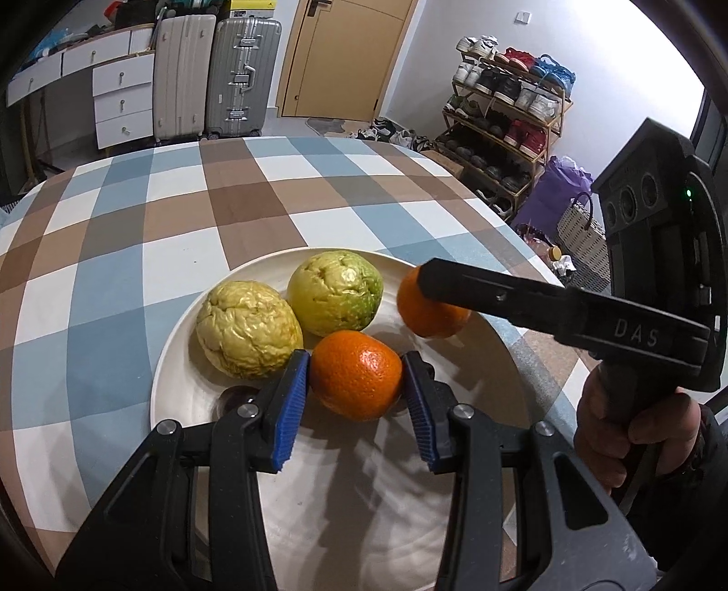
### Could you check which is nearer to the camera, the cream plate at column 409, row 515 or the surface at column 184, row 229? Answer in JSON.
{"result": "cream plate at column 409, row 515"}

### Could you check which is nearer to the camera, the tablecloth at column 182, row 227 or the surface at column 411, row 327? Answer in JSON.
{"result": "surface at column 411, row 327"}

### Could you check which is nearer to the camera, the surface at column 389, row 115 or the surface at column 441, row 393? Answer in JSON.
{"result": "surface at column 441, row 393"}

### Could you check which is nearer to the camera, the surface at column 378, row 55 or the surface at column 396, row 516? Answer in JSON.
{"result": "surface at column 396, row 516"}

